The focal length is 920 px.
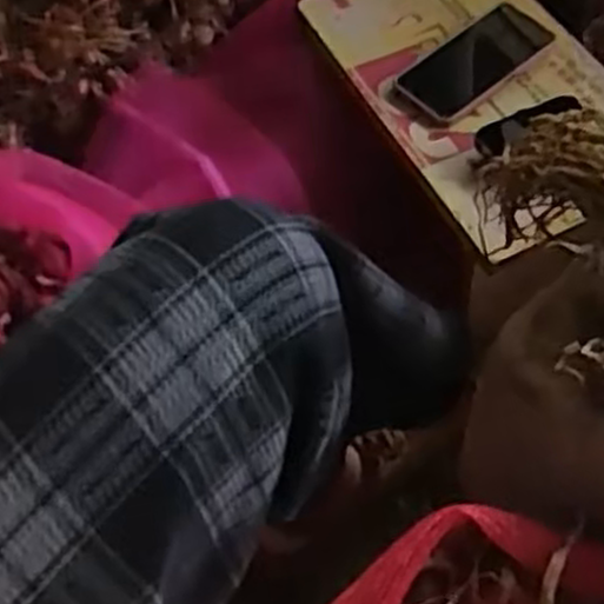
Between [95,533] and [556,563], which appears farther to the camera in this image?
[556,563]

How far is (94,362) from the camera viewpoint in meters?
0.388

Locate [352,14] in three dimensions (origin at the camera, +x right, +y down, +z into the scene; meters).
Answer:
(0.053, -0.302, 0.950)

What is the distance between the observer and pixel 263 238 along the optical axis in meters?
0.418

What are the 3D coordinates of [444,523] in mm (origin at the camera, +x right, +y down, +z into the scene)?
(81, 125, 533)

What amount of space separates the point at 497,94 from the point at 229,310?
0.554 meters

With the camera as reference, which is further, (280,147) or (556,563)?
(280,147)

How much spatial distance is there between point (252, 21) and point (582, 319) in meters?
0.583

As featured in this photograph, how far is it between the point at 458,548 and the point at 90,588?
0.269 m

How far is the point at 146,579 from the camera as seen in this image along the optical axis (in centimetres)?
38.6

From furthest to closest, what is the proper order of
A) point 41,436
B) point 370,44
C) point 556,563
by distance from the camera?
point 370,44 > point 556,563 > point 41,436

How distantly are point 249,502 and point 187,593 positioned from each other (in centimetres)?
5.3

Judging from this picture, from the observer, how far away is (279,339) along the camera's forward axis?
1.322ft

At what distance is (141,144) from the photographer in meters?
0.985

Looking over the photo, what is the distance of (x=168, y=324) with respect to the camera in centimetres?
39.4

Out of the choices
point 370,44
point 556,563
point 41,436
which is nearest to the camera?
point 41,436

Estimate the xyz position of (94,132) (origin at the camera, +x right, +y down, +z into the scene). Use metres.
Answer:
(-0.221, -0.181, 0.990)

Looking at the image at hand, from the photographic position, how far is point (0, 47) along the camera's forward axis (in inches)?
37.94

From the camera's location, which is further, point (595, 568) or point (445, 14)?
point (445, 14)

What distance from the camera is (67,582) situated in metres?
0.378

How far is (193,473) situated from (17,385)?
8.1 centimetres

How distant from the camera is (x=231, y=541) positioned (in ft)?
1.461

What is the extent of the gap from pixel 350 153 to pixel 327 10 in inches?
6.06
